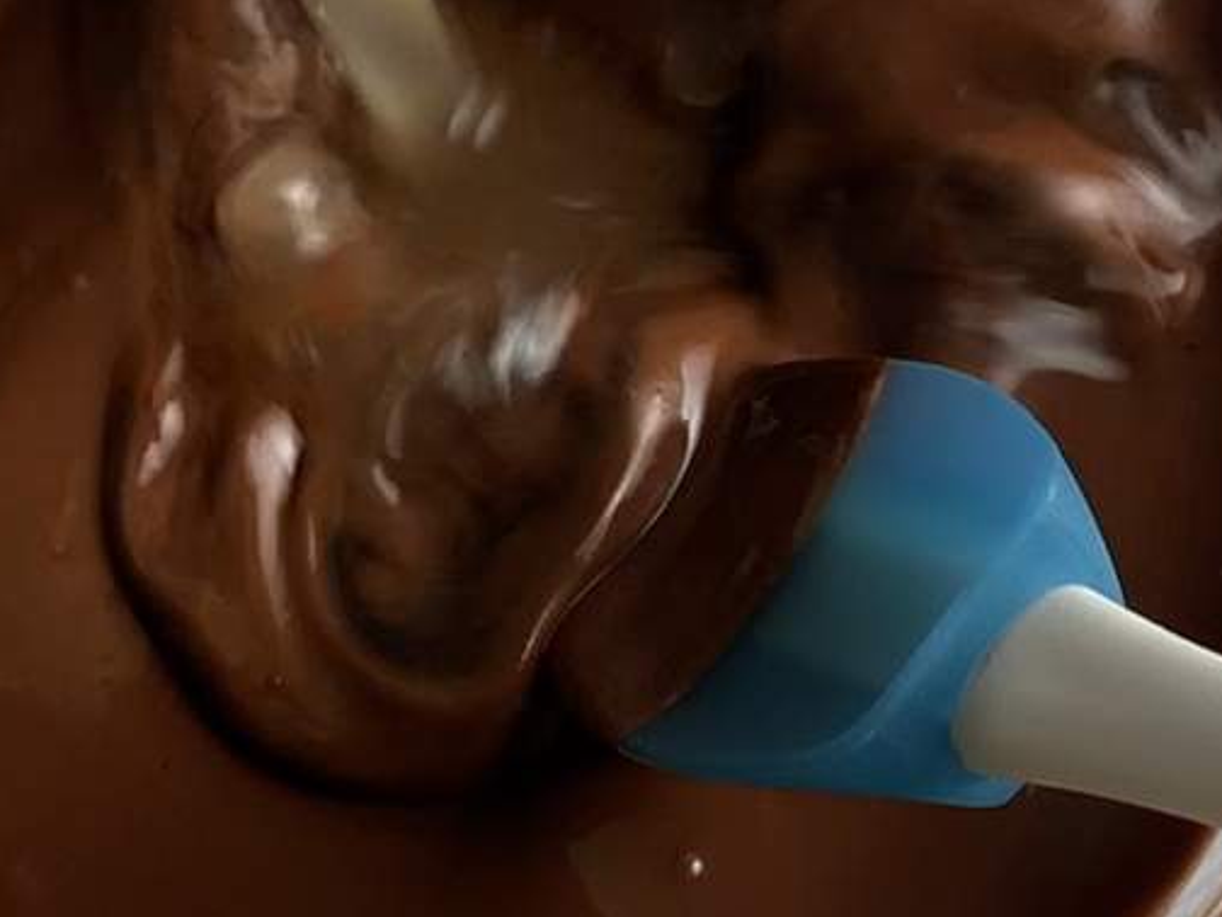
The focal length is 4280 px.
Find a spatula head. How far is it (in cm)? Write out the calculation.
Pixel: (893, 602)
Edges: (752, 782), (1034, 418)
Apparent size = sqrt((1034 - 752)^2 + (782 - 418)^2) = 460 px
Physical size: about 3.6 cm
Depth = focal length * physical size / apparent size = 4280 * 3.6 / 460 = 33.5 cm
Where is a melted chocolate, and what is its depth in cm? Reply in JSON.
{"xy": [367, 423], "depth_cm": 37.3}
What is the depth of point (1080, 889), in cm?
36.0
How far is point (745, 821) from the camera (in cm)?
36.0
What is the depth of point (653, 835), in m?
0.360
